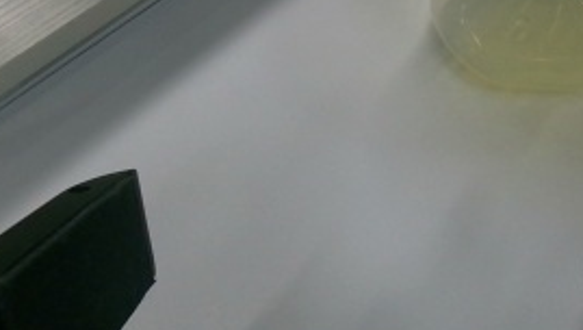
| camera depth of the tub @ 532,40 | 18.4 centimeters. |
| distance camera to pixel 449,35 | 19.1 centimeters. |
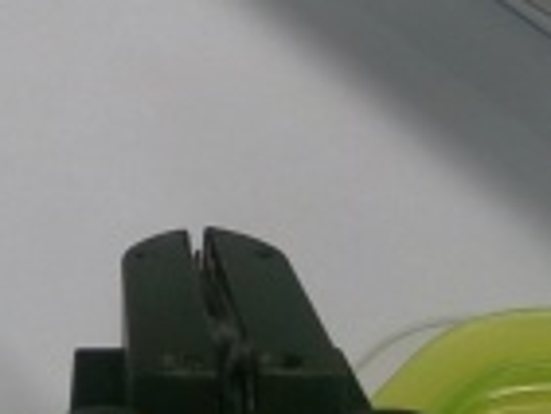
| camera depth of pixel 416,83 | 21.0 centimeters. |
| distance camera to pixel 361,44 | 21.5 centimeters. |
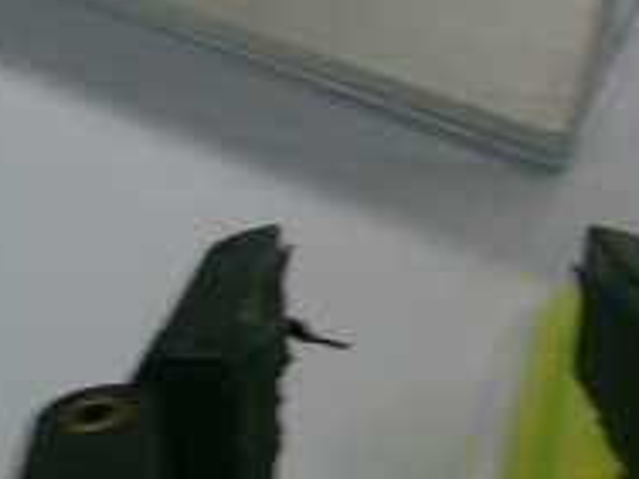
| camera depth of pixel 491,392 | 19.4 centimeters. |
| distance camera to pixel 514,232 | 22.5 centimeters. |
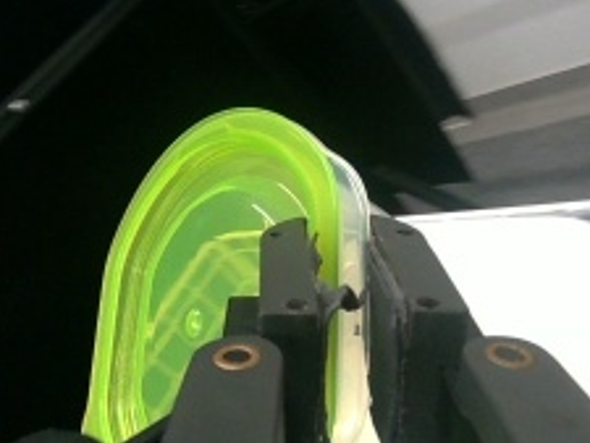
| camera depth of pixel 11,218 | 103.4 centimeters. |
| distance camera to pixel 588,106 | 160.9 centimeters. |
